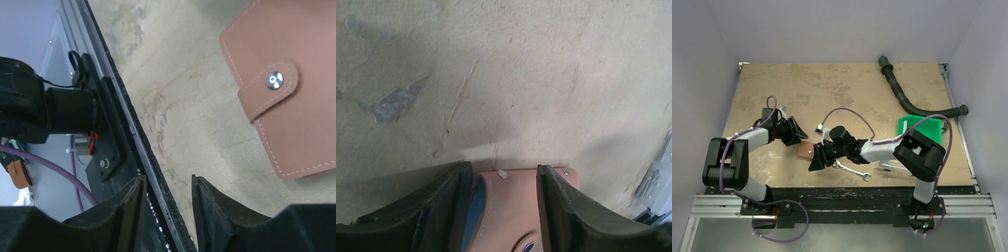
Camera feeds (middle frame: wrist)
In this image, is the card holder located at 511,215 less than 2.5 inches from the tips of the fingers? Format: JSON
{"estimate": true}

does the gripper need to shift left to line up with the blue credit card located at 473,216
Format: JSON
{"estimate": true}

